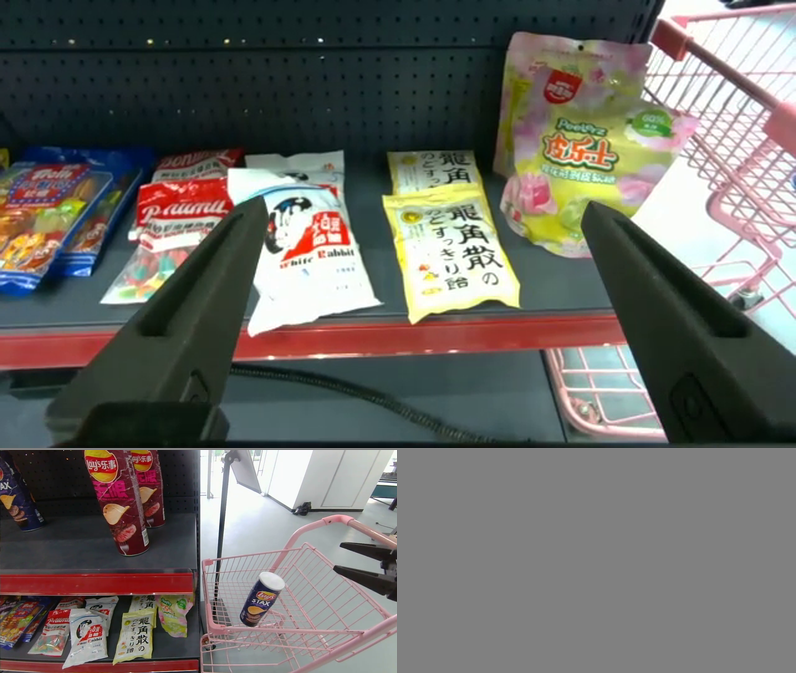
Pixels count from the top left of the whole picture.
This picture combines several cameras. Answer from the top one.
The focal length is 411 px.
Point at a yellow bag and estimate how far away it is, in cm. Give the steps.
Location: (448, 256)
Edges: (399, 262), (497, 241)
Span in pixels = √((497 − 399)² + (262 − 241)²) = 100 px
Actual span ≈ 11.3 cm
Depth = focal length × actual span ÷ span in pixels = 411 × 11.3 ÷ 100 = 46.4 cm
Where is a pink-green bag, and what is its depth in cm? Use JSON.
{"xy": [578, 149], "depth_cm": 41.2}
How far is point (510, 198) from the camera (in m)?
0.496
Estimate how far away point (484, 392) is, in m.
0.709
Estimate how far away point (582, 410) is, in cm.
69.0
